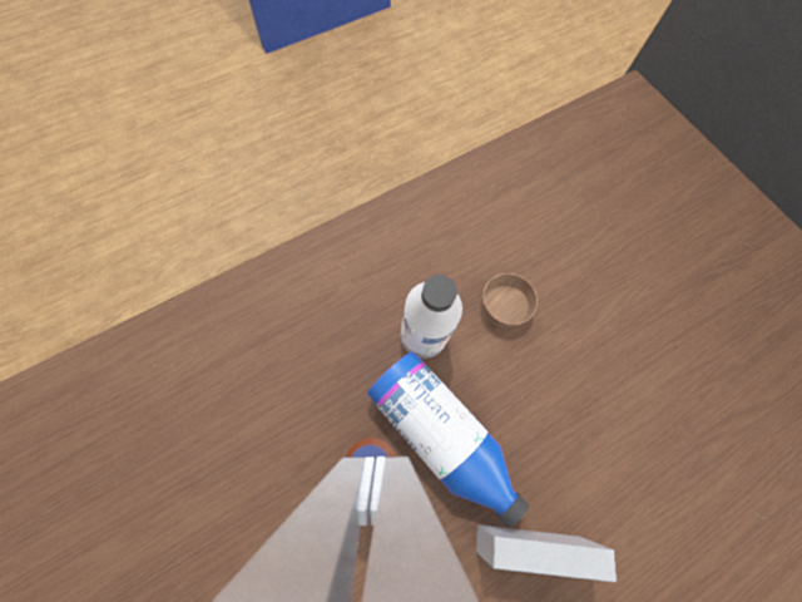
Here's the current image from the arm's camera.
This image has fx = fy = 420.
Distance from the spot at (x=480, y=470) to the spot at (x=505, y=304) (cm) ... 19.9
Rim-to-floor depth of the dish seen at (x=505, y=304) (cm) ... 2.0
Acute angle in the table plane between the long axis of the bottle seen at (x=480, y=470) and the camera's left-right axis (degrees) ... 48
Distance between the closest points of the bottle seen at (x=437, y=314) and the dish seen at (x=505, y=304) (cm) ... 4.6
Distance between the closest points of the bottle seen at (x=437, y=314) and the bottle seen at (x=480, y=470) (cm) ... 0.6
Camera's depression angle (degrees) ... 69
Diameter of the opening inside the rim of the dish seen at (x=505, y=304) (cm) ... 6.1
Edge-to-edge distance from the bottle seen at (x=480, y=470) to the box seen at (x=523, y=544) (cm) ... 0.4
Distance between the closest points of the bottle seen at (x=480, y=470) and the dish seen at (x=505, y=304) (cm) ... 9.6
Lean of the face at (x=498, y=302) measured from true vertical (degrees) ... 90
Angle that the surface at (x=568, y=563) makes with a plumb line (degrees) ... 90
